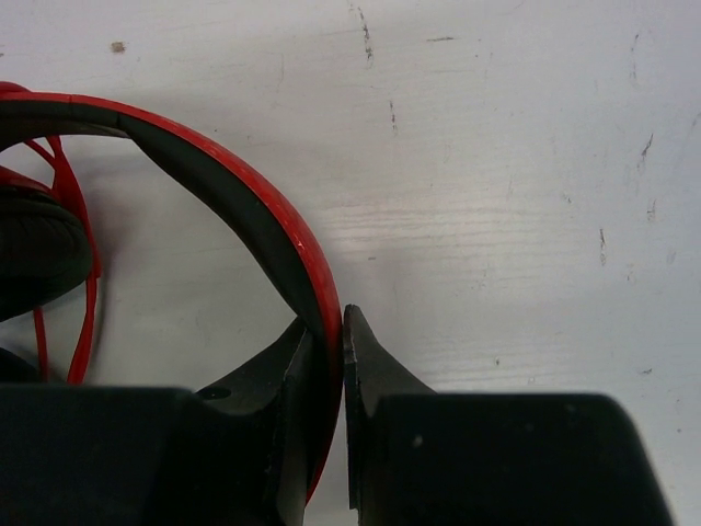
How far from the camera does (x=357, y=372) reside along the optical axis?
9.3 centimetres

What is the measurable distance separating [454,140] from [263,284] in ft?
0.336

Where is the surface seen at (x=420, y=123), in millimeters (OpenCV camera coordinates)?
(30, -63, 183)

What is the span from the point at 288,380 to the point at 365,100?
13.8 centimetres

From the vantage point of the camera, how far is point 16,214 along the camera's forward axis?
0.132 m

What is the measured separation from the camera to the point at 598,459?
0.103 feet

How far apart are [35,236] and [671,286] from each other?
23.9 cm

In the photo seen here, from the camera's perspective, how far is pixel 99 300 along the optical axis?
19.1 centimetres

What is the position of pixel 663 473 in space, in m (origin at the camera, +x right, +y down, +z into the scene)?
(0.131, 0.086, 0.178)

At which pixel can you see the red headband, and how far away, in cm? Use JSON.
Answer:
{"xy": [274, 236], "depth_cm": 11.5}

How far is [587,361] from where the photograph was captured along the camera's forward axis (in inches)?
7.07

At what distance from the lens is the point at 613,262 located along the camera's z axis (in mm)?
179

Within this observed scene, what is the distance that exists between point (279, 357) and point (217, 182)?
5.1cm

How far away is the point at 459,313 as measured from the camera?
183mm

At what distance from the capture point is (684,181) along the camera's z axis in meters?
0.177
